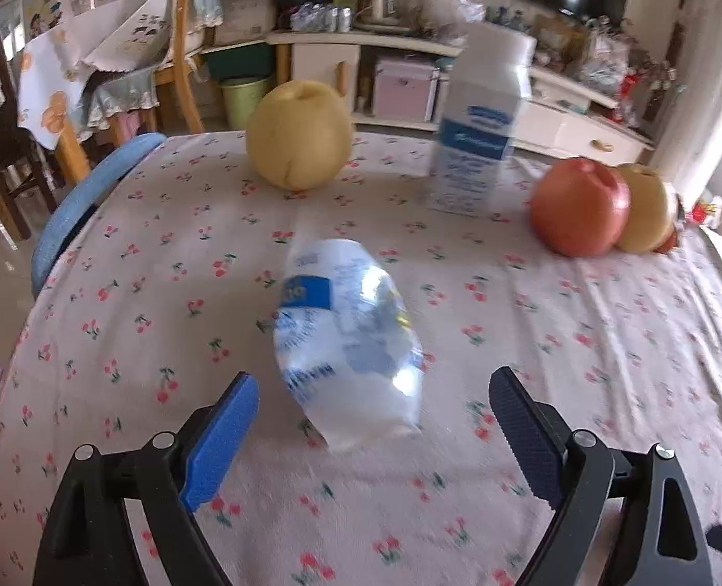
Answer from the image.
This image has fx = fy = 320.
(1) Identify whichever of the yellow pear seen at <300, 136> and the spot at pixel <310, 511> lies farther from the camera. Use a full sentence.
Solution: Checking the yellow pear seen at <300, 136> against the spot at pixel <310, 511>, the farther from the camera turns out to be the yellow pear seen at <300, 136>.
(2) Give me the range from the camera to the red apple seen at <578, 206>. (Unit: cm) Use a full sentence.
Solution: The red apple seen at <578, 206> lies at roughly 16.5 centimeters from the camera.
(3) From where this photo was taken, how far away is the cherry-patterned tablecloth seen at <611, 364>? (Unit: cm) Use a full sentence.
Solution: From the viewpoint of this photo, the cherry-patterned tablecloth seen at <611, 364> is 14.8 centimeters away.
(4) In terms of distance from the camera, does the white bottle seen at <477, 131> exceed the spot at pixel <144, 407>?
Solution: yes
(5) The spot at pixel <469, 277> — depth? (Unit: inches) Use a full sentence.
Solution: Measured from the camera, the spot at pixel <469, 277> is 7.2 inches away.
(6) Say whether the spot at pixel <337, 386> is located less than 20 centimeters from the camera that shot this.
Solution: yes
